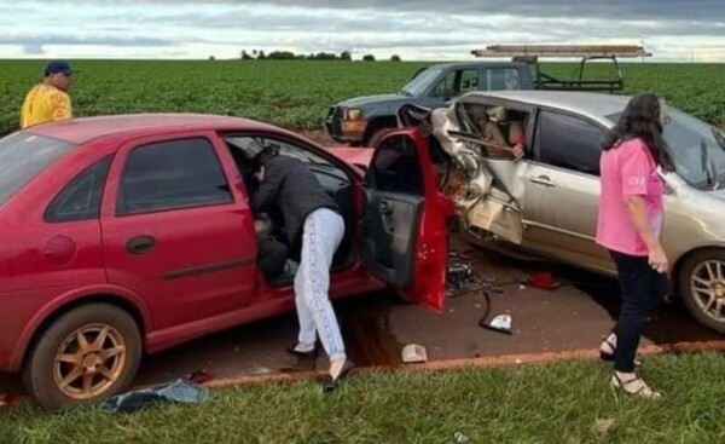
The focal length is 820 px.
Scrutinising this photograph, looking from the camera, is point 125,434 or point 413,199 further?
point 413,199

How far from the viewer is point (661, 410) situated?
4.33m

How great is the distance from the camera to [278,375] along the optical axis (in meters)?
4.86

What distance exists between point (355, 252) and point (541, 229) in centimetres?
186

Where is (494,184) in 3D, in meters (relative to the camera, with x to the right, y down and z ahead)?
(1.15, -0.33, 7.12)

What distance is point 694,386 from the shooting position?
458 centimetres

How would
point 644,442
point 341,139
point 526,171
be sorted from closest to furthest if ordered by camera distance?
point 644,442
point 526,171
point 341,139

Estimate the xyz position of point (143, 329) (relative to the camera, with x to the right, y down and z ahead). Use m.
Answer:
(-1.27, 0.62, 4.73)

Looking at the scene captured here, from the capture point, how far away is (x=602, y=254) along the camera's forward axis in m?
6.38

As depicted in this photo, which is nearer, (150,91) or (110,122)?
(110,122)

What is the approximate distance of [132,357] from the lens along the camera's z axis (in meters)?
4.64

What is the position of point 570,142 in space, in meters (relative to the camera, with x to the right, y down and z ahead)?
(1.72, -0.66, 6.73)

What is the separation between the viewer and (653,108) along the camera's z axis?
14.4 ft

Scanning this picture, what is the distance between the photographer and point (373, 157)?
18.1ft

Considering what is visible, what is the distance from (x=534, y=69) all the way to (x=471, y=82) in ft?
8.00

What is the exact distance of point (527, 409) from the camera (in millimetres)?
4324

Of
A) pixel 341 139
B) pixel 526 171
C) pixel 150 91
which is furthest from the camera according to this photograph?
pixel 150 91

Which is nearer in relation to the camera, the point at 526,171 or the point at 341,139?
the point at 526,171

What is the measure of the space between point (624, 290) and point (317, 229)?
1.80 metres

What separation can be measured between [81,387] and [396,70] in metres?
68.5

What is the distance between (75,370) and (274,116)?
19961 millimetres

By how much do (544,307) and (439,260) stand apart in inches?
67.5

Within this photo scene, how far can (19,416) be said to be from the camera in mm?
4328
